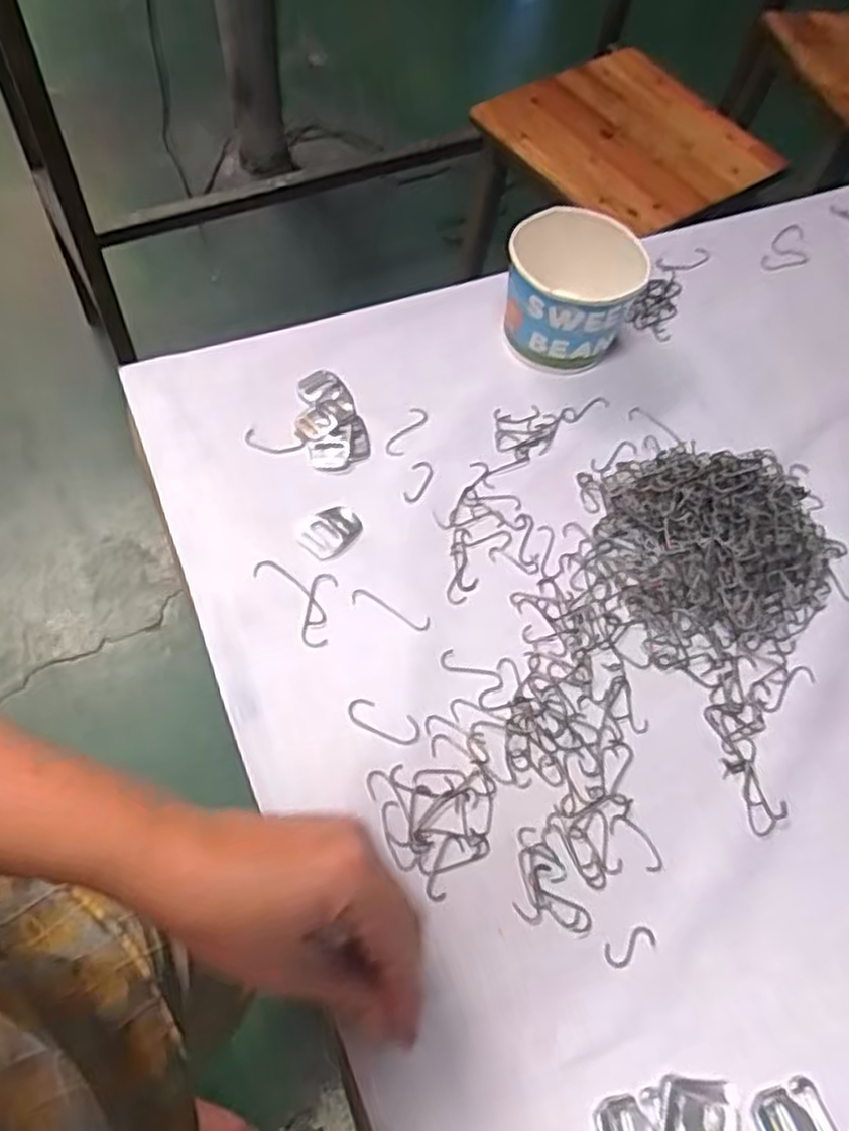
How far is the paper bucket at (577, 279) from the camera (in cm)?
55.4
